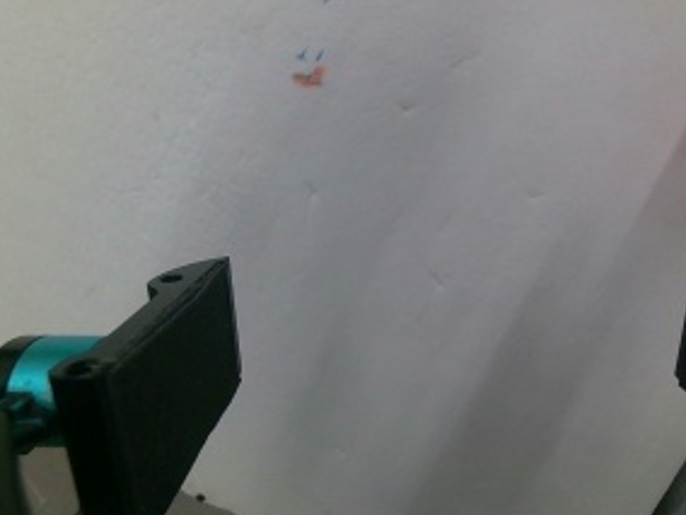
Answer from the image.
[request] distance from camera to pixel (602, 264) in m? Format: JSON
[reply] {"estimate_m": 0.140}
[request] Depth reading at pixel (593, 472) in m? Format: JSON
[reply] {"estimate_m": 0.144}
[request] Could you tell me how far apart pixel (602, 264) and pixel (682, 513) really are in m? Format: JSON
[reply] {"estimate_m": 0.075}
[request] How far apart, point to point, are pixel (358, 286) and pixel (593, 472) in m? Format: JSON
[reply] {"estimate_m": 0.088}
